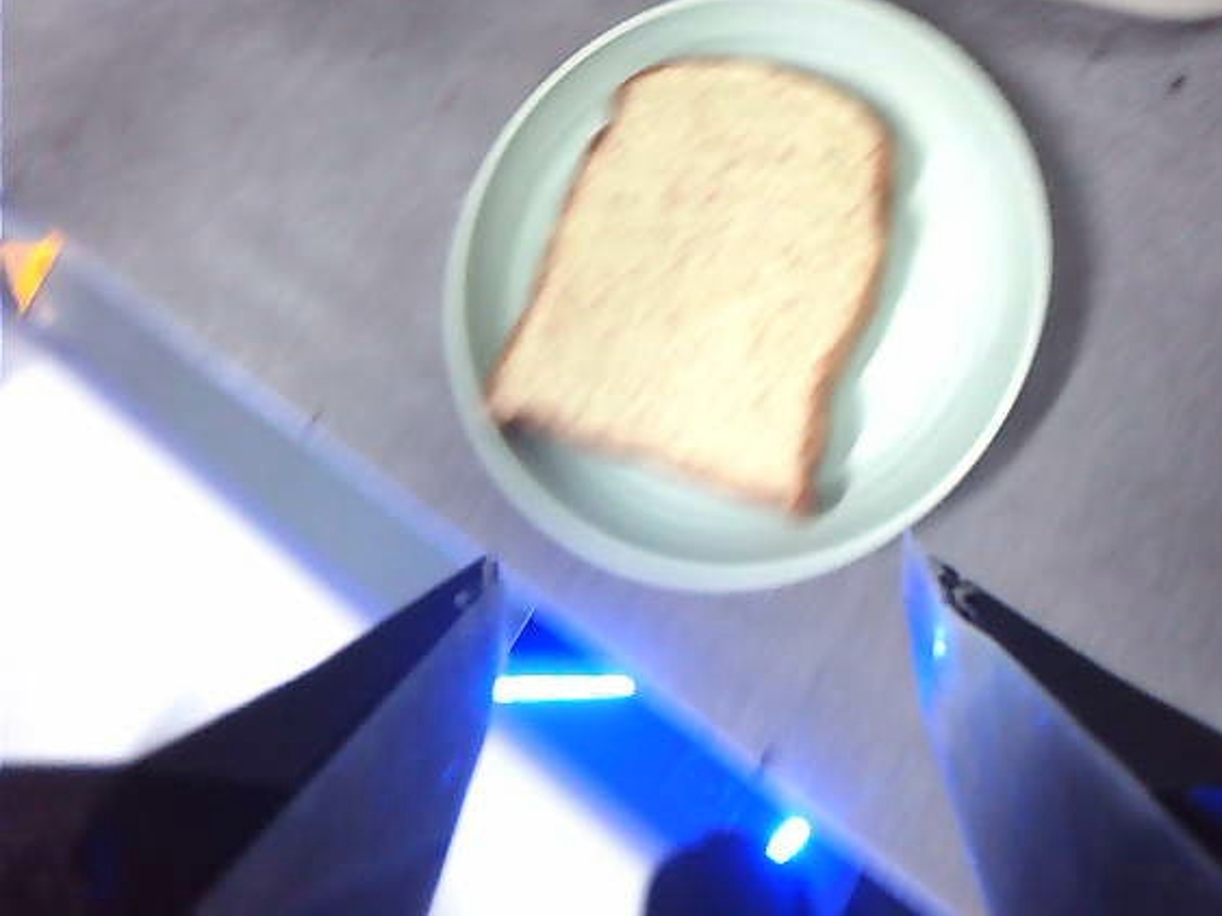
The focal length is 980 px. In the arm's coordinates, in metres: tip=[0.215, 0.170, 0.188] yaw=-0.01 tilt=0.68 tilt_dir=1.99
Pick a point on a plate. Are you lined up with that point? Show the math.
Plate: pixel (977, 289)
Where the gripper would land, going straight down: (893, 609)
Error right in the image ≈ 0.031 m
Error up in the image ≈ 0.096 m
Image right, in the arm's axes = (cos(yaw), sin(yaw)) = (cos(-0.01), sin(-0.01)) = (1.000, -0.010)
Image up, in the arm's axes = (-sin(yaw), cos(yaw)) = (0.010, 1.000)
Move = error right × image right + error up × image up = 0.031 × (1.000, -0.010) + 0.096 × (0.010, 1.000) = (0.032, 0.096) m
Goal = tip + move = (0.215, 0.170) + (0.032, 0.096) = (0.247, 0.266) m
Length of the move = √(0.032² + 0.096²) = 0.101 m
Lined up (within 0.02 m)? 0.101 ≥ 0.02, so no
